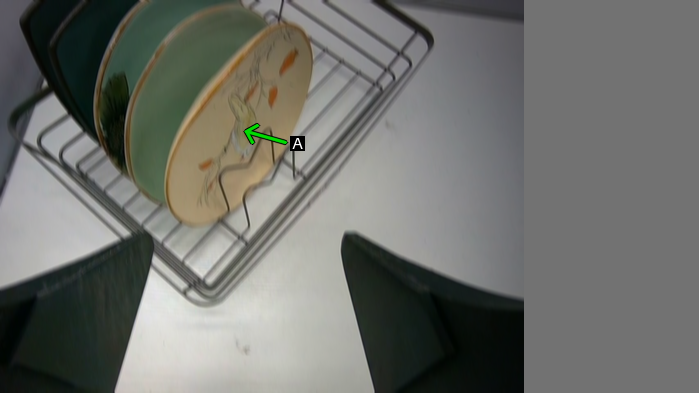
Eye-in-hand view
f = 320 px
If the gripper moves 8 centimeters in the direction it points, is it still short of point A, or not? yes
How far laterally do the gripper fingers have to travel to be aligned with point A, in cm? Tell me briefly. In the left-right direction, point A is displaced from the claw by 0.7 centimeters left.
